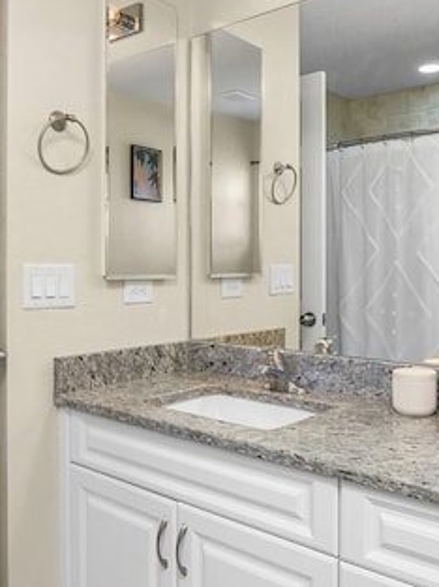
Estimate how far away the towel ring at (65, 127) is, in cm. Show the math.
Endpoints: (62, 110), (62, 176)
Real size ≈ 19.1 cm
Apparent size = 176 − 110 = 66 px
Focal length ≈ 600 px
Depth = focal length × real size ÷ apparent size = 600 × 19.1 ÷ 66 = 173.6 cm
